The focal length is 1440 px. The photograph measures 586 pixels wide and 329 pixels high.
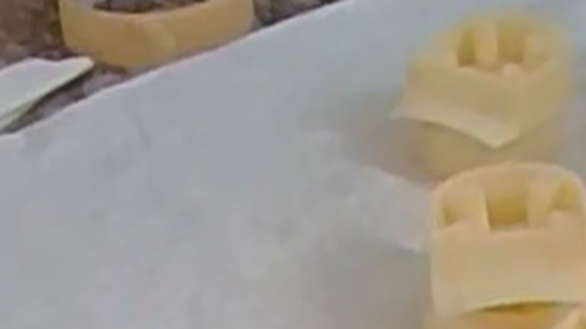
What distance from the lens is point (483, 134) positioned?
0.513 meters

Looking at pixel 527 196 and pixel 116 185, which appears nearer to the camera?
pixel 527 196

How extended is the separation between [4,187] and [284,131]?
11.0 centimetres

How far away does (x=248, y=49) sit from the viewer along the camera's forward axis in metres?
0.592

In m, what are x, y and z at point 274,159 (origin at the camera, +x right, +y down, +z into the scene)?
(-0.007, -0.002, 0.531)

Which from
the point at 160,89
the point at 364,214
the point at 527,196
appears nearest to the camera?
the point at 527,196

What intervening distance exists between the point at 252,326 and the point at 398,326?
0.045 meters

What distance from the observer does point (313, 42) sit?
60.7 cm

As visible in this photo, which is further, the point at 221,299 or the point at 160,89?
the point at 160,89

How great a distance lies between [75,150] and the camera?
21.21 inches

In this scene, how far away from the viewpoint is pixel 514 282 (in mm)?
403

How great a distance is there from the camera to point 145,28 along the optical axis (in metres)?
0.588

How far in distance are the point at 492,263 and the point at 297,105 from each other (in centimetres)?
17.6

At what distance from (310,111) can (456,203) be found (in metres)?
0.137

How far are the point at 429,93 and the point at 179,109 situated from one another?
0.326ft

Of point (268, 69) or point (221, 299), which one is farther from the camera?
point (268, 69)

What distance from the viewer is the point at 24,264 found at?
47.3cm

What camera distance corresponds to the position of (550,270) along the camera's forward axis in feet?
1.309

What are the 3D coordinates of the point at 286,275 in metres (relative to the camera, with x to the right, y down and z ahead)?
(-0.002, 0.036, 0.473)

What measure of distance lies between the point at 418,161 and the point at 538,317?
0.421ft

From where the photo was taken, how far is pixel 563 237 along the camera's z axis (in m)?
0.404

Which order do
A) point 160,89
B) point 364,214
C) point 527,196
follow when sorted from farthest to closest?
point 160,89 → point 364,214 → point 527,196

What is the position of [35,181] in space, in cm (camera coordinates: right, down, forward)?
(-9.4, 0.6, 52.0)
